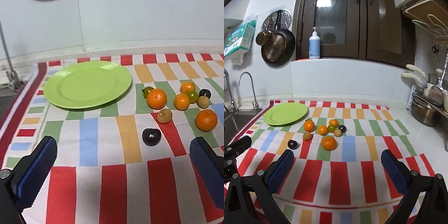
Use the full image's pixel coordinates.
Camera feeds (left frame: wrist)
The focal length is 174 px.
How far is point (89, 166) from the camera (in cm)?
23.9
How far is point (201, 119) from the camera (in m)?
0.281
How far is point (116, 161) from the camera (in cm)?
24.7
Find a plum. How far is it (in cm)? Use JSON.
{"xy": [151, 137], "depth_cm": 26.3}
